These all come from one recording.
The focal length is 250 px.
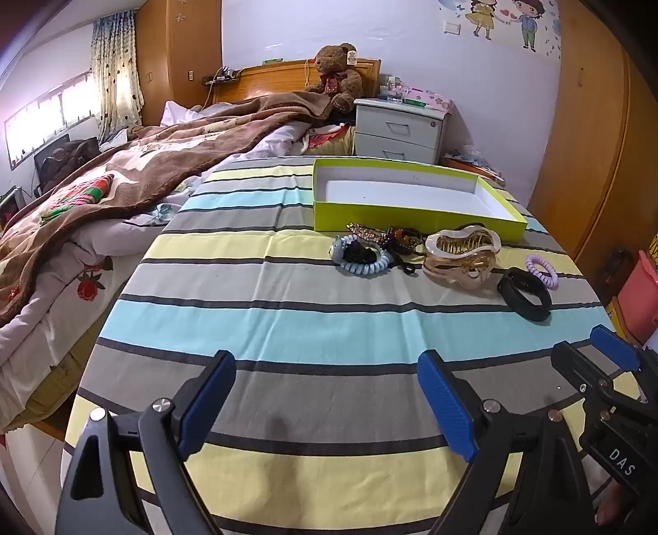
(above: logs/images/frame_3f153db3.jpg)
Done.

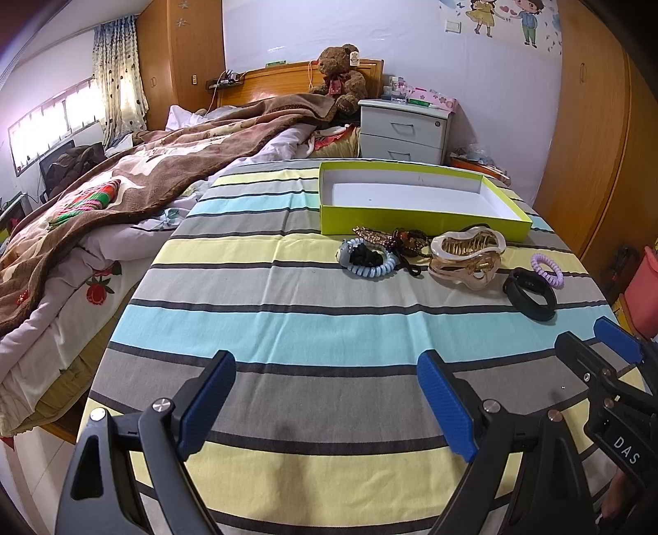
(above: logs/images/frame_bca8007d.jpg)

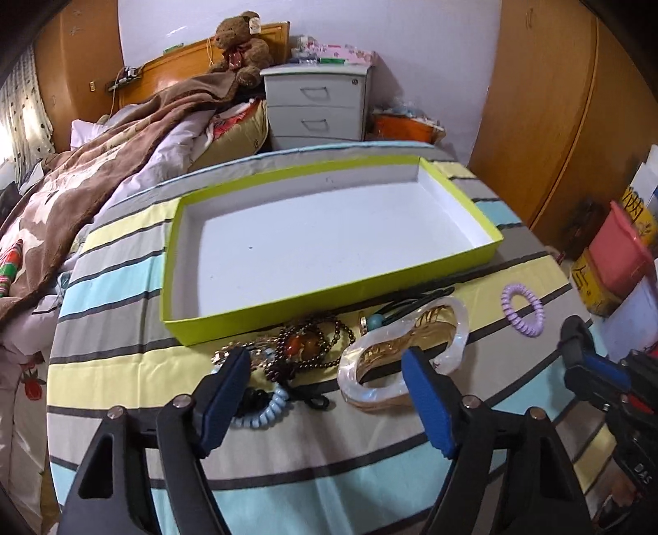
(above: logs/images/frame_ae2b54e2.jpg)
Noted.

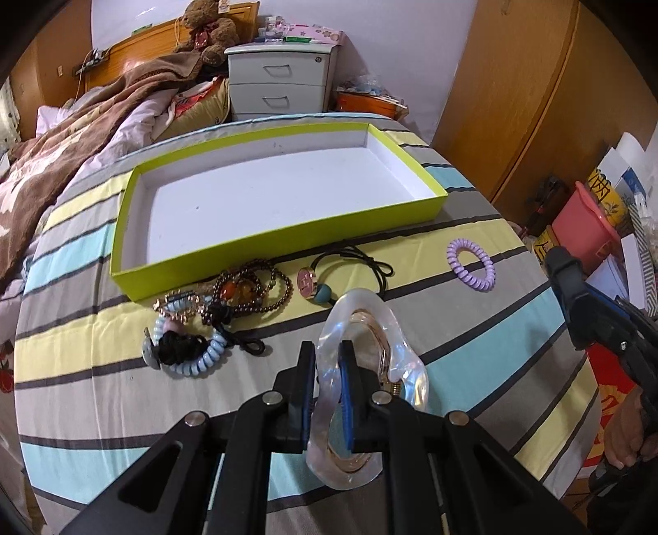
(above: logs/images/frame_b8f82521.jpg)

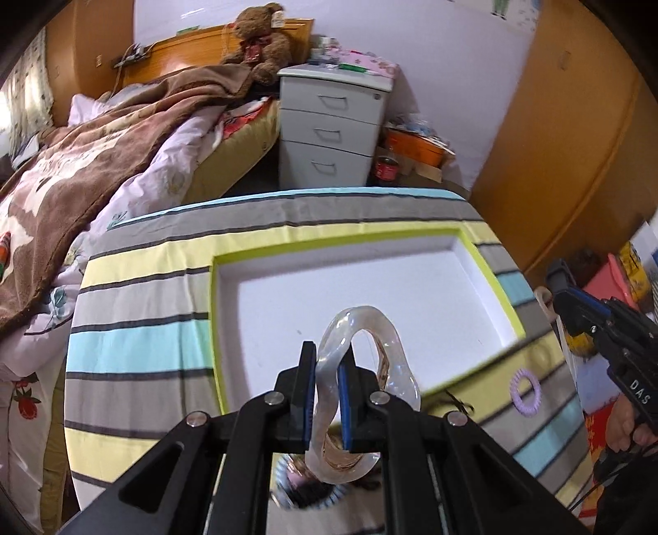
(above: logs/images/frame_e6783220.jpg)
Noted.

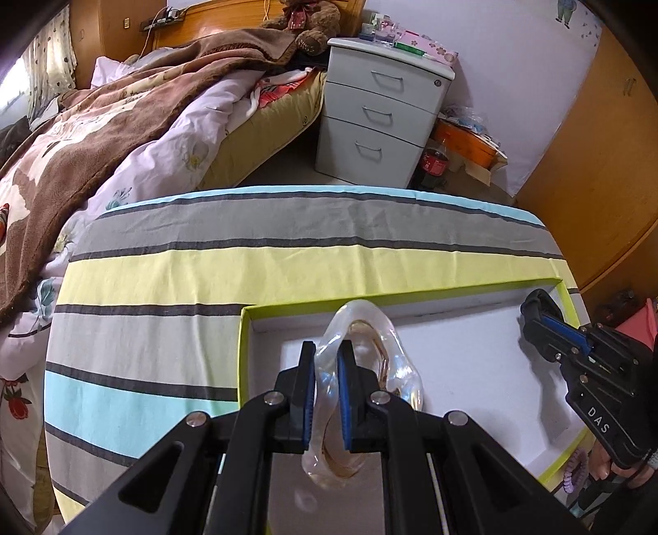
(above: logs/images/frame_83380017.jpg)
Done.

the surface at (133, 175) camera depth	276 millimeters.
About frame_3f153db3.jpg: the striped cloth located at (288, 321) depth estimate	177 millimeters.
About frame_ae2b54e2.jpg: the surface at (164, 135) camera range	525 millimeters.
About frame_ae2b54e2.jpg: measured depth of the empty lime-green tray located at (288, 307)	152 millimeters.
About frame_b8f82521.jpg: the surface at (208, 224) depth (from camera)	187 millimeters.
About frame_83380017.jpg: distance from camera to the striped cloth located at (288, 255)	173 millimeters.
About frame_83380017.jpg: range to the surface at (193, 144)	353 millimeters.
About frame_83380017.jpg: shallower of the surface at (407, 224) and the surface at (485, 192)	The surface at (407, 224).
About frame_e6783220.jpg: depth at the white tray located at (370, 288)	238 millimeters.
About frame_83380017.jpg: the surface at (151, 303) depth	141 millimeters.
